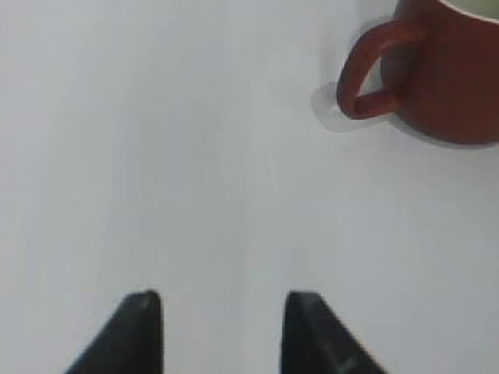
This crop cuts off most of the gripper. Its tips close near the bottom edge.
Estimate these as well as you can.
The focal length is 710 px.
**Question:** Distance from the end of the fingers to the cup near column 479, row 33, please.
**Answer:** About 25.6 cm straight-line.

